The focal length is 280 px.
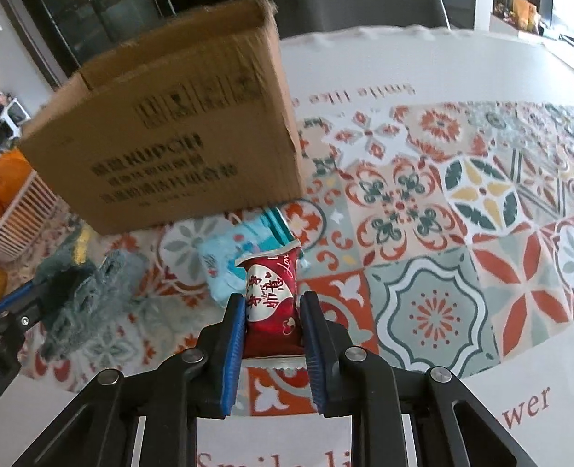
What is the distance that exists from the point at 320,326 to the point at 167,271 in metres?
0.19

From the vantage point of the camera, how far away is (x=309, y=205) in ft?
0.82

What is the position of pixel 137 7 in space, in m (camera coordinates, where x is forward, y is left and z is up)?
(0.930, 0.727, 1.129)

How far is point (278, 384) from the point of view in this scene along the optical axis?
0.18 m

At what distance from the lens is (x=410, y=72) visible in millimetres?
342

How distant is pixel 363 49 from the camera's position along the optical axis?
0.40 metres

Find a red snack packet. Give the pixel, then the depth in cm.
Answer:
(270, 293), 11.7 cm

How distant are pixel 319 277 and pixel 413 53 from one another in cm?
42.1

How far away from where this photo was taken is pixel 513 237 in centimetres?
19.4

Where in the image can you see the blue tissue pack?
[231,261]

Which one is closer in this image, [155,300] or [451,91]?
[155,300]

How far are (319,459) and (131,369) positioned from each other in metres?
0.17

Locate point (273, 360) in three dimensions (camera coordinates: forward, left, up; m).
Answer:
(0.109, 0.005, -0.052)

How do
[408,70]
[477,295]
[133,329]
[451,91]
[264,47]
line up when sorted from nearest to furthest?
[264,47] → [477,295] → [133,329] → [451,91] → [408,70]

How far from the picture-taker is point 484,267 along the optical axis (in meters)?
0.19

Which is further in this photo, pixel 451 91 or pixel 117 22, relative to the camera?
pixel 117 22

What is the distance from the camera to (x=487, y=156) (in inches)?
9.52

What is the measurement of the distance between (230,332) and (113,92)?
0.16 m

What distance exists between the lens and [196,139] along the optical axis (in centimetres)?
18.1

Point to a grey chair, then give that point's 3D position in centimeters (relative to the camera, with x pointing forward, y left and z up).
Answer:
[369, 2], at (46.3, -19.5, 51.5)
